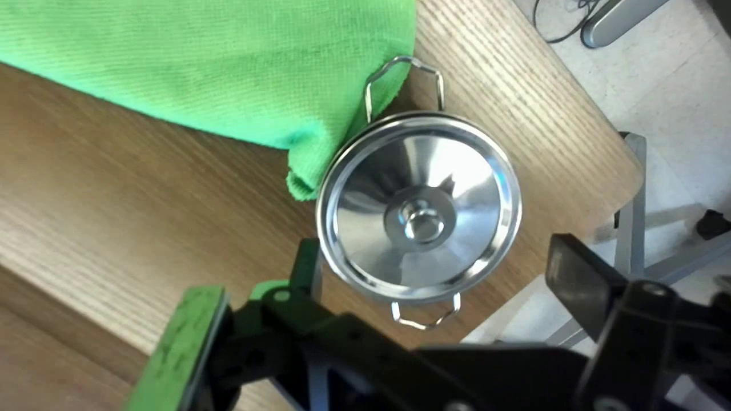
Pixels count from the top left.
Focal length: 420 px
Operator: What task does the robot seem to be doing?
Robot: Handling a lidded metal pot
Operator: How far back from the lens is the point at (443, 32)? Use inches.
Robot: 8.0
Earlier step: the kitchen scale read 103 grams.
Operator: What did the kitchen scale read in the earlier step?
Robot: The kitchen scale read 103 grams.
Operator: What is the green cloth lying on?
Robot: A wooden tabletop
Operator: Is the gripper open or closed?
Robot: Open
